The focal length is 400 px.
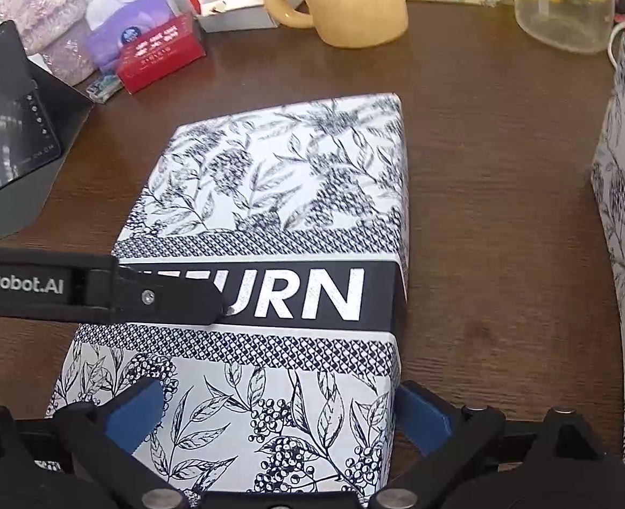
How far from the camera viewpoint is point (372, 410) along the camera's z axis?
117mm

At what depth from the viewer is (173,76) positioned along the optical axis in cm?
40.2

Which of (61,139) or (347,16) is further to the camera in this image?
(61,139)

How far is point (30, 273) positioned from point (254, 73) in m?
0.32

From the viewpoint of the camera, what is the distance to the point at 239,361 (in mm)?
135

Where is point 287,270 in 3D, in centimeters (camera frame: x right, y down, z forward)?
(-0.9, 0.6, 15.3)

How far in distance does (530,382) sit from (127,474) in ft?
0.55

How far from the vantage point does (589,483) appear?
49 mm

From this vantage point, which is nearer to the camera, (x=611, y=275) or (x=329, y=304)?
(x=329, y=304)

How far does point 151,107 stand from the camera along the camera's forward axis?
377mm

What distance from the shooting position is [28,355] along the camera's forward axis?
0.25 metres

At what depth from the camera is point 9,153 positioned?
1.246 feet

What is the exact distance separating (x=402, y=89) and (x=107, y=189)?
0.26m

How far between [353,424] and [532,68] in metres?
0.30

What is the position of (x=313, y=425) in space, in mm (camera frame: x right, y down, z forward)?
(1, 54, 119)

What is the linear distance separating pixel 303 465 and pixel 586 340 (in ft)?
0.47

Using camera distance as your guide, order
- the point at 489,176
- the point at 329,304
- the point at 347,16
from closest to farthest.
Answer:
the point at 329,304, the point at 489,176, the point at 347,16

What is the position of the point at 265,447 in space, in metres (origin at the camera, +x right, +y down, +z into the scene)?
(-0.014, 0.062, 0.118)

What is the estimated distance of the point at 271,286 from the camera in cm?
15.1

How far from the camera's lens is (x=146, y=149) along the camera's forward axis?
334 millimetres

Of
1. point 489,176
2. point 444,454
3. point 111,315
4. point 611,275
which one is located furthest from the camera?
point 489,176

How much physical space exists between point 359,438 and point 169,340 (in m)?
0.08

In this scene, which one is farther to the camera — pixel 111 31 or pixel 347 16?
pixel 111 31
